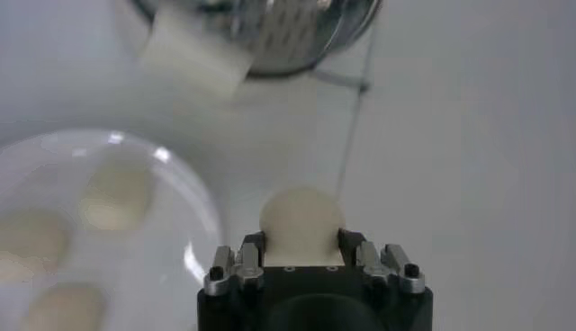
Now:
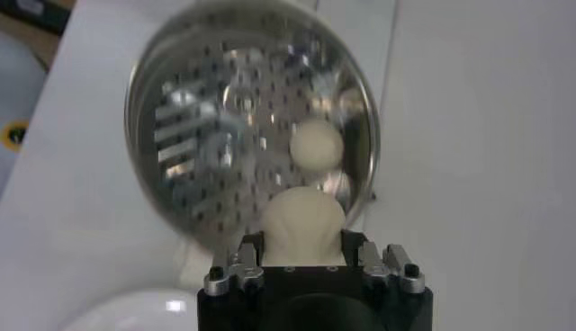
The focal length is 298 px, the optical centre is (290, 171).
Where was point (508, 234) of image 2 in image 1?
[494, 157]
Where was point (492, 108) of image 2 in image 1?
[492, 27]
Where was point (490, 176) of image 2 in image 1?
[483, 96]
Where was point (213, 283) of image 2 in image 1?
on the gripper
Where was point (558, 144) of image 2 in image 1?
[549, 77]
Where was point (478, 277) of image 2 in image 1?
[463, 194]
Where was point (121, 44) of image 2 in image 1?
out of view
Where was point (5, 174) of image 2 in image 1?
out of view
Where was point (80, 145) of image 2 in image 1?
out of view
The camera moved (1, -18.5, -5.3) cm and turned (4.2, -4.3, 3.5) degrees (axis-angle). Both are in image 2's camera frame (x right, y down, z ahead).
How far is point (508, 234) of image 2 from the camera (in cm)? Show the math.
In image 1: (494, 157)
Lens distortion: small
With the camera's turn undone = (494, 157) rotated by (-4.2, 4.3, -3.5) degrees = (527, 165)
Parallax in y = 165 - 234 = -69 px
Pixels from centre = 165 - 171 = -6 px
Depth = (focal length * move down - pixels from centre * move ahead) / parallax = (298 * (-18.5) - (-6) * (-5.3)) / (-69) = (-5513 - 31.8) / (-69) = -5544.8 / (-69) = 80.4 cm
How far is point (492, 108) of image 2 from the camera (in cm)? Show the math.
In image 1: (492, 27)
Lens distortion: small
With the camera's turn undone = (492, 27) rotated by (-4.2, 4.3, -3.5) degrees = (510, 33)
Parallax in y = 33 - 108 = -75 px
Pixels from centre = 33 - 171 = -138 px
Depth = (focal length * move down - pixels from centre * move ahead) / parallax = (298 * (-18.5) - (-138) * (-5.3)) / (-75) = (-5513 - 731.4) / (-75) = -6244.4 / (-75) = 83.3 cm
